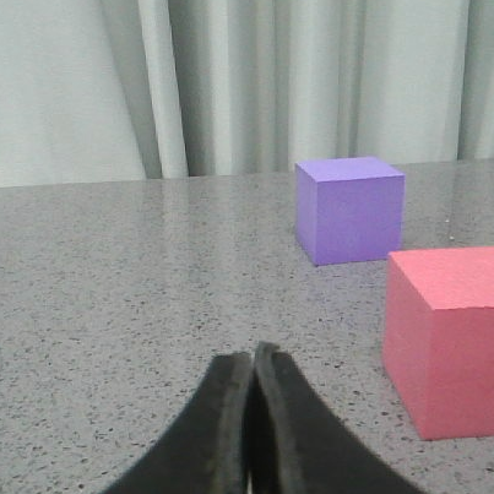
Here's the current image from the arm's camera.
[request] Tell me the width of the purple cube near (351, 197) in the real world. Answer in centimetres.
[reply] 7.6 cm
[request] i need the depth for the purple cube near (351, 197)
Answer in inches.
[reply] 15.6 in
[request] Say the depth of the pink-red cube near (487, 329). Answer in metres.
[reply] 0.225 m
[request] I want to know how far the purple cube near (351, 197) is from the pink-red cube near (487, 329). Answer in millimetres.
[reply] 184 mm
